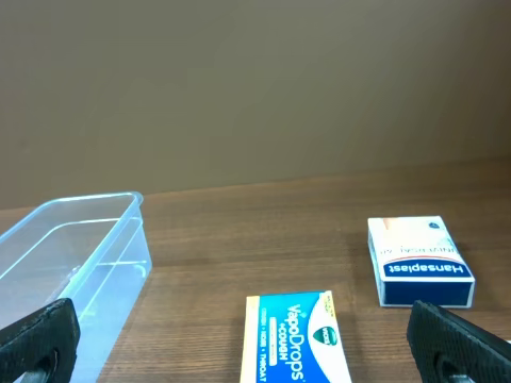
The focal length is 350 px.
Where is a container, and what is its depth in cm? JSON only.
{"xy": [71, 254], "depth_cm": 44.1}
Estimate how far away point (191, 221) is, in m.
0.538
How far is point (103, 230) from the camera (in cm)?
42.9
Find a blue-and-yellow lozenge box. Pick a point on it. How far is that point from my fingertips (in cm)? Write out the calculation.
Where the fingertips would meet: pixel (251, 317), depth ≈ 9.5 cm
Blue-and-yellow lozenge box: pixel (292, 335), depth ≈ 27.9 cm
Forward = object depth - fingertip depth = 27.9 - 9.5 = 18.4 cm
Right of the fingertips ≈ 3.2 cm
Down from the fingertips ≈ 8.3 cm
Total distance = √(forward² + right² + down²) = √(18.4² + 3.2² + 8.3²) = 20.4 cm
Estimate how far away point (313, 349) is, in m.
0.264
